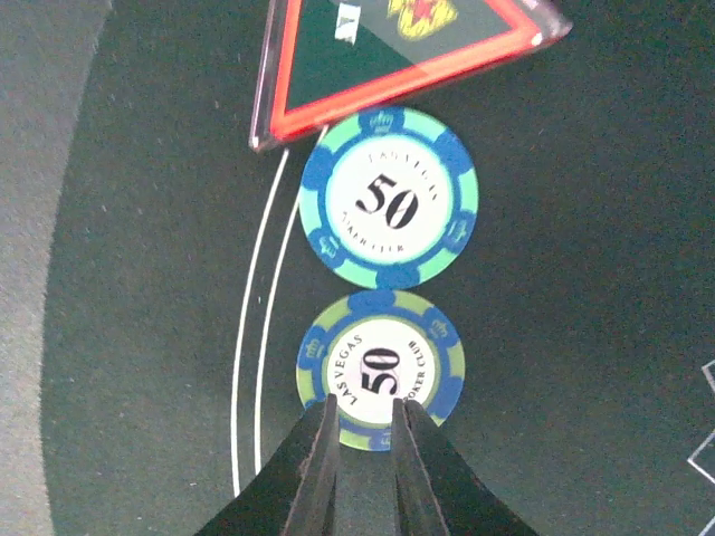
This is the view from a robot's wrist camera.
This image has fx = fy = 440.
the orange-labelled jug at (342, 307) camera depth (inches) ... No orange-labelled jug visible.
red-rimmed triangular marker (x, y) ... (391, 56)
the spot at pixel (172, 346) depth estimate (inches) ... 4.0
